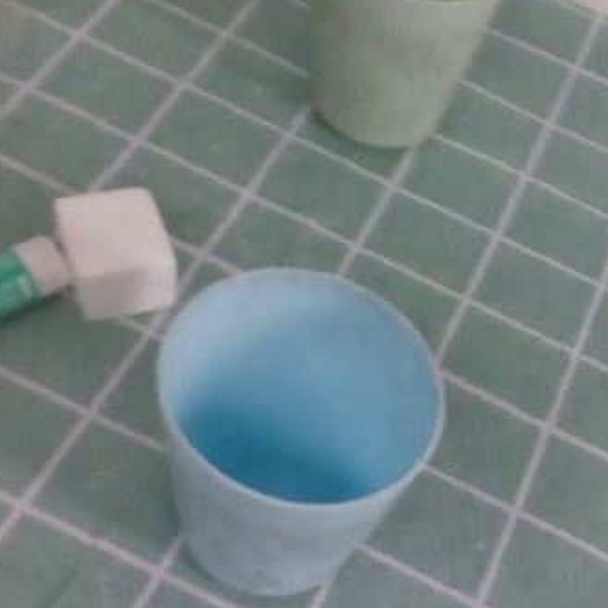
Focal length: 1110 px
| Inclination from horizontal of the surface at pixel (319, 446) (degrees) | 81° |
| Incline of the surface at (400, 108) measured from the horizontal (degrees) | 81° |
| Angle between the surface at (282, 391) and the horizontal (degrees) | 80° |
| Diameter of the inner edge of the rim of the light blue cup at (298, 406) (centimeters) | 7.4 centimeters |
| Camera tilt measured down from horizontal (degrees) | 52° |
